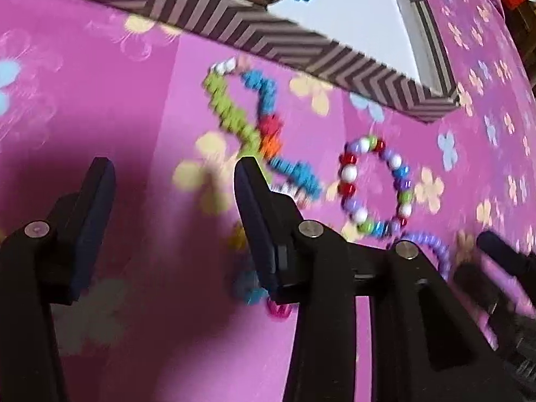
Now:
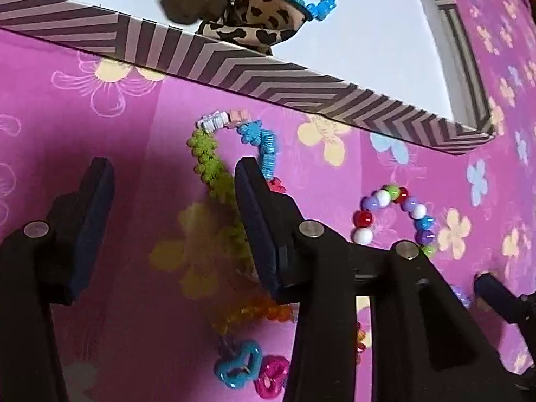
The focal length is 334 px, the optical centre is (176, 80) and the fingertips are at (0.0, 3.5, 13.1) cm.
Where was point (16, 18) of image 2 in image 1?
out of view
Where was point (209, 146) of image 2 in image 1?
[221, 85]
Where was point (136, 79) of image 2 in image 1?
[159, 32]
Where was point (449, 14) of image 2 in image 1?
[419, 5]
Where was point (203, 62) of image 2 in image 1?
[217, 18]
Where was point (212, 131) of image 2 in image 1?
[223, 73]
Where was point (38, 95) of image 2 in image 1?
[77, 38]
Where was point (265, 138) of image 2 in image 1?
[265, 83]
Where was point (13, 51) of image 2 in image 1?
[53, 3]
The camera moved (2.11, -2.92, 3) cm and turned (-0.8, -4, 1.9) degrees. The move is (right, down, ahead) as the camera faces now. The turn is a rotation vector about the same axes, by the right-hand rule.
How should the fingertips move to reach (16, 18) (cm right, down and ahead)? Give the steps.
In image 1: out of view, so can't triangulate
Estimated depth: about 14.0 cm
Right of the camera: about -7.4 cm
Down from the camera: about -2.8 cm
Offset = (right, down, depth) - fingertips = (-7.4, -2.8, 14.0) - (0.0, 3.5, 13.1) = (-7.4, -6.3, 0.9) cm
Between the fingers? no
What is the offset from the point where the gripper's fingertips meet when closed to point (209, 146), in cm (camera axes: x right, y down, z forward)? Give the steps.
In image 1: (221, 85)
Lens distortion: small
Without the rotation = (221, 85) rotated by (0.8, 4, -1.9) degrees = (245, 78)
Shift in y = 78 - 146 = -68 px
Pixels from centre = 78 - 80 = -2 px
Depth = (focal length * move down - pixels from centre * move ahead) / shift = (334 * (-2.92) - (-2) * 3) / (-68) = (-975.28 - (-6)) / (-68) = -969.28 / (-68) = 14.3 cm
Right of the camera = (x - centre x) * depth / focal length = (209 - 176) * 14.3 / 334 = 1.4 cm
Down from the camera = (y - centre y) * depth / focal length = (146 - 80) * 14.3 / 334 = 2.8 cm
Offset = (right, down, depth) - fingertips = (1.4, 2.8, 14.3) - (0.0, 3.5, 13.1) = (1.4, -0.7, 1.2) cm
Between the fingers? maybe
